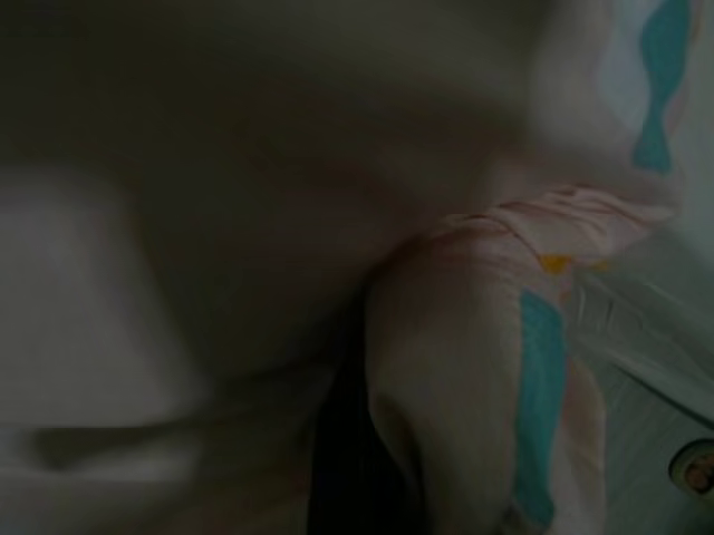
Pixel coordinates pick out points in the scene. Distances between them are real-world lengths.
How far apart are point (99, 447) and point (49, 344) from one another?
2.9cm

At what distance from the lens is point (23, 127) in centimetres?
7.6

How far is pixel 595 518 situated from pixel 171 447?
0.255ft

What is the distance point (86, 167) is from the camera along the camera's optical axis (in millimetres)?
77

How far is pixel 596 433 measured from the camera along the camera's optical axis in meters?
0.069

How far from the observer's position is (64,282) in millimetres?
67

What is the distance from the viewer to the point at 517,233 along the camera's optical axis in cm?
7.7

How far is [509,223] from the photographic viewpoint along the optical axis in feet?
0.257

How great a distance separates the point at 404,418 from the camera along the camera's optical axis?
0.197 feet

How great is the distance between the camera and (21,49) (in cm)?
7.6

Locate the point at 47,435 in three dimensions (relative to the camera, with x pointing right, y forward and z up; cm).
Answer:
(-5.3, 7.8, -3.0)

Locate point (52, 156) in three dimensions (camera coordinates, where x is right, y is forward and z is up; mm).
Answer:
(-52, 77, 18)

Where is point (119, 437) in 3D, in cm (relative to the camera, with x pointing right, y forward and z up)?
(-4.6, 8.8, -3.4)

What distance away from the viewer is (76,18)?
0.077m
